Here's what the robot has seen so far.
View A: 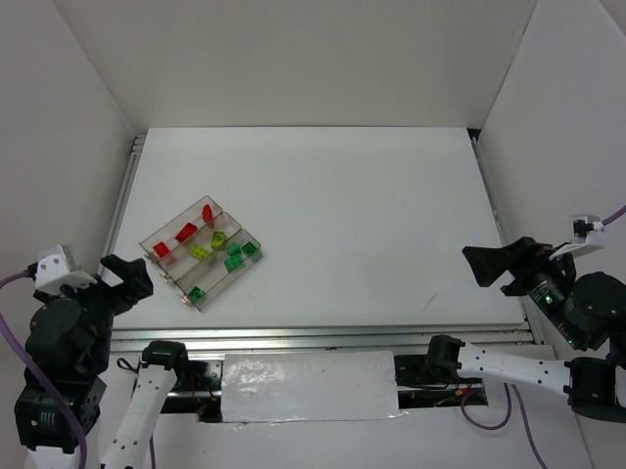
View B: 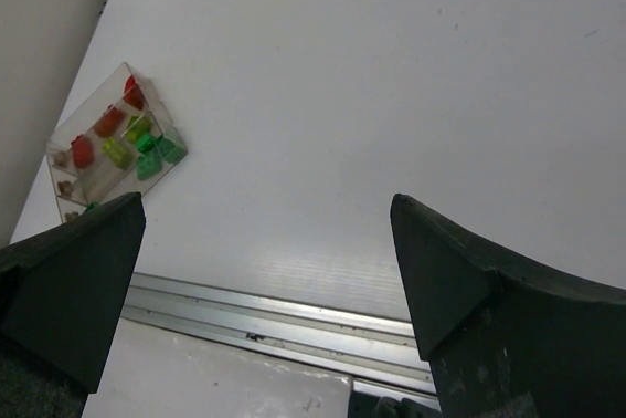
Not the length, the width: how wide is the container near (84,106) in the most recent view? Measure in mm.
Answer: approximately 257 mm
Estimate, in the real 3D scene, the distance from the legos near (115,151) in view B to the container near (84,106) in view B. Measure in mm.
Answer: approximately 126 mm
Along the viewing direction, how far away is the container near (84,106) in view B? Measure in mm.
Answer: approximately 844 mm
